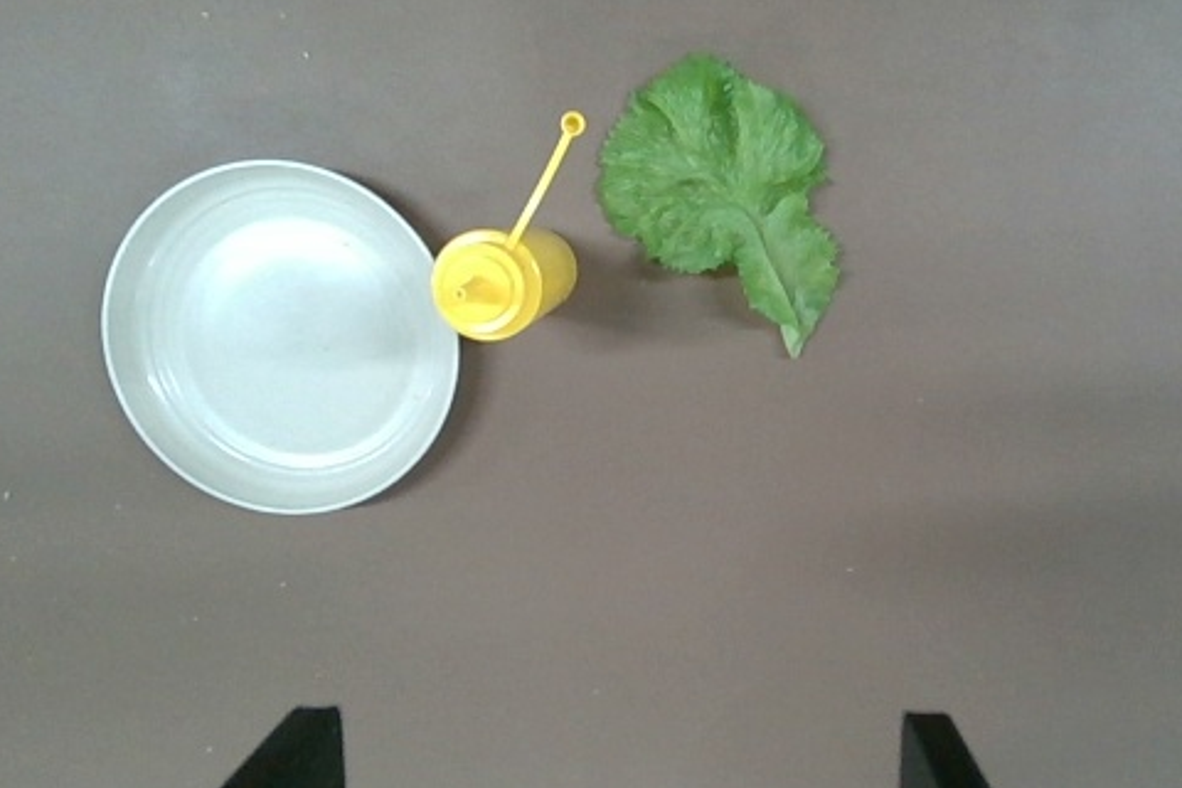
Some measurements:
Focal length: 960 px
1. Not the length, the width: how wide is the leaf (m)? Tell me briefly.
0.141 m, roughly.
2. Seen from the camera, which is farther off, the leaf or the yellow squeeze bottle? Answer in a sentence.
It's the leaf.
